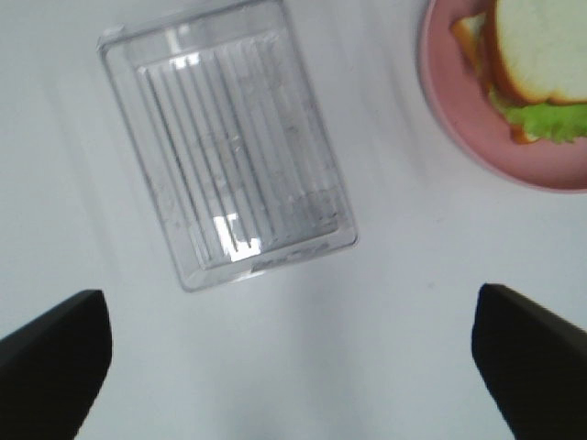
Is pixel (x=511, y=377) more remote from the camera than pixel (x=193, y=121)? Yes or no? Answer: No
Distance of pixel (x=193, y=121) relative to pixel (x=524, y=118) in cm? Roughly is fine. Answer: ~25 cm
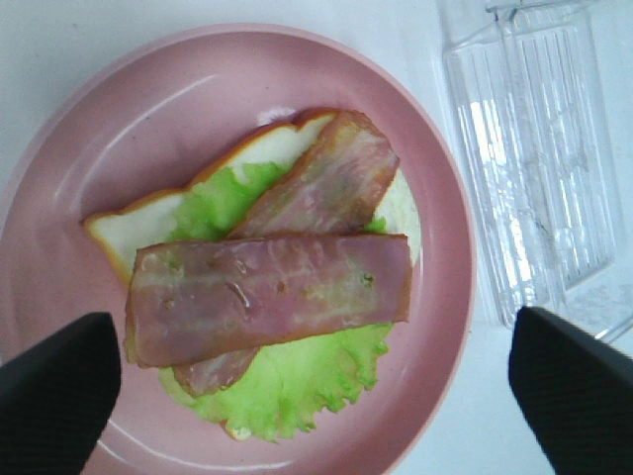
Is pixel (x=604, y=59) more remote from the camera than pixel (x=210, y=119)? Yes or no? Answer: Yes
Distance of pixel (x=210, y=119) relative to pixel (x=614, y=413) in cm? Roughly is fine. Answer: ~17 cm
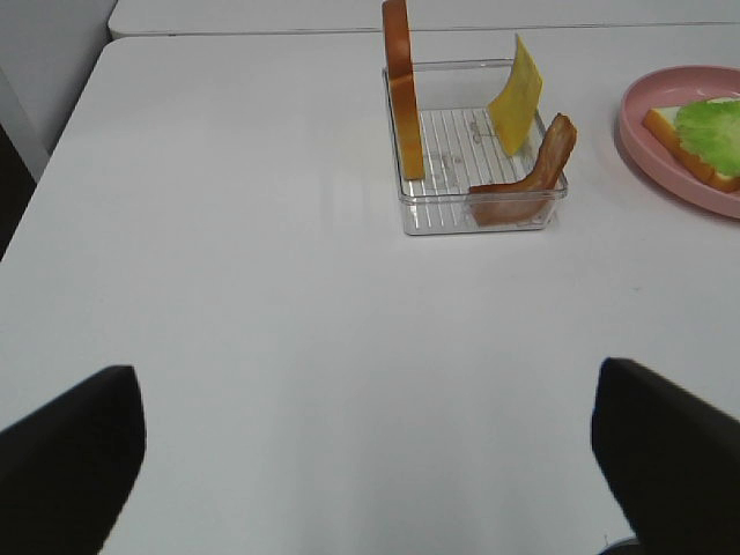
Is pixel (x=54, y=466) more remote from the camera than pixel (x=316, y=303)? Yes or no? Answer: No
Distance of pixel (x=316, y=303) relative to pixel (x=546, y=505) in cm? Roughly is fine. Answer: ~21 cm
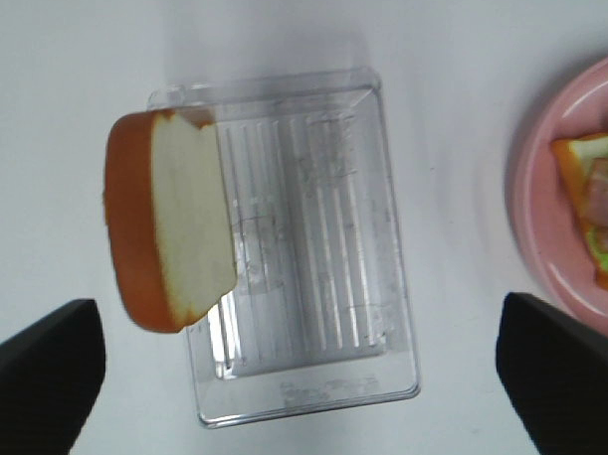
Is pixel (x=150, y=283) more remote from the camera than pixel (x=508, y=180)? Yes or no? Answer: No
Distance of pixel (x=387, y=175) relative to pixel (x=226, y=18) in cm? Roughly is fine. Answer: ~15 cm
